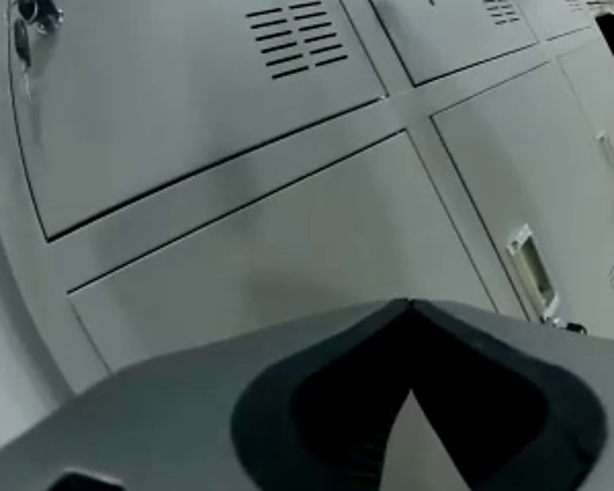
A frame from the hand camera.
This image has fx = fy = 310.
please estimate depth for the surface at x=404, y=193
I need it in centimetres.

Approximately 23.2 cm.

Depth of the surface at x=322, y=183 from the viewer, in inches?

Approximately 8.6 in.

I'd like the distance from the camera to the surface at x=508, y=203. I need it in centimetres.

Approximately 26.0 cm.

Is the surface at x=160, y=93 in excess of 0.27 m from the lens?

No.

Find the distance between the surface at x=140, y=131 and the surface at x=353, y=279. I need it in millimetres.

Approximately 170 mm.

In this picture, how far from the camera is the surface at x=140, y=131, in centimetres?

Approximately 19.0 cm.

